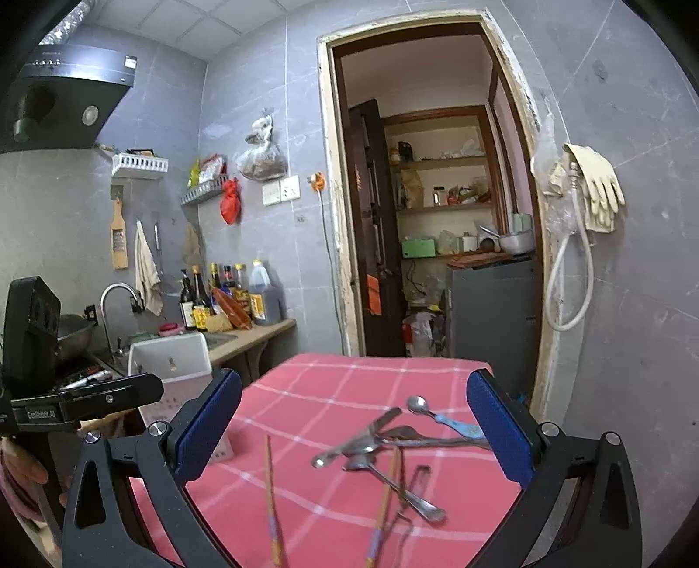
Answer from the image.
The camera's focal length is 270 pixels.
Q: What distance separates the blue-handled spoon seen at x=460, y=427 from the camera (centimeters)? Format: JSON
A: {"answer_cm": 29.9}
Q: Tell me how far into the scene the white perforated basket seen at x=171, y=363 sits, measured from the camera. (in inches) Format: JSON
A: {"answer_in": 12.3}
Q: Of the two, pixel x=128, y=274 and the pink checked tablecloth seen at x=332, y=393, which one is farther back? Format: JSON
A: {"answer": "pixel x=128, y=274"}
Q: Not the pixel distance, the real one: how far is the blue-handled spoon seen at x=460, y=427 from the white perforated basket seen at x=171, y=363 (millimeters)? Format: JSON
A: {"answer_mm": 407}
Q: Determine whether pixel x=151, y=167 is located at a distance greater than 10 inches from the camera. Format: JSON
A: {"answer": true}
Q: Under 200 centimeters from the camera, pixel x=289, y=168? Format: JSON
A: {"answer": true}
